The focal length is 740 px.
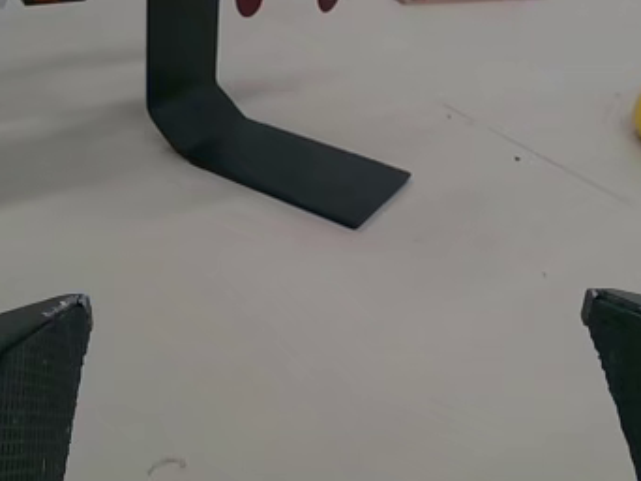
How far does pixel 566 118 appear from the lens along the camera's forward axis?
1.334 ft

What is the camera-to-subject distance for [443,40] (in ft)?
1.63

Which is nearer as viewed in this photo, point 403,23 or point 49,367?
point 49,367

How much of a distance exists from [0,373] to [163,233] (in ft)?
0.71

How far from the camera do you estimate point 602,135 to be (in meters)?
0.39

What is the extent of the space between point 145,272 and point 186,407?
0.219 ft

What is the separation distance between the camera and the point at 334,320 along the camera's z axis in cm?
25.1

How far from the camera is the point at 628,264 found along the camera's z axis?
11.70 inches

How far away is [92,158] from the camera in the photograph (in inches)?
12.81

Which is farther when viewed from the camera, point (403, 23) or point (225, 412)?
point (403, 23)

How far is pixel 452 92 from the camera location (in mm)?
424

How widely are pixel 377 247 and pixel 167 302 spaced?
0.09 m

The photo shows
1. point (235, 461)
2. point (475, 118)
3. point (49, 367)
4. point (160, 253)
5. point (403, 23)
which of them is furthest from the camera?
point (403, 23)

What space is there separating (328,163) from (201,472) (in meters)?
0.18

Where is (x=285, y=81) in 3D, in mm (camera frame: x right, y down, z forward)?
(-20, -90, 416)

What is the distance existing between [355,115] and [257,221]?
115 mm

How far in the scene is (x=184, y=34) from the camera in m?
0.33

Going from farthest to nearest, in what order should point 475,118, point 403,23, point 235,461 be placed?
point 403,23 > point 475,118 > point 235,461

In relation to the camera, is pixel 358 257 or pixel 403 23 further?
pixel 403 23

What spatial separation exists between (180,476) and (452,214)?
0.17 m

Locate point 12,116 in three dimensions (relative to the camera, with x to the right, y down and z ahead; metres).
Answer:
(-0.151, -0.060, 0.349)

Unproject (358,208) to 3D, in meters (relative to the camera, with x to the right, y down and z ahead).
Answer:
(0.015, -0.013, 0.309)

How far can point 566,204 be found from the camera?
13.01 inches
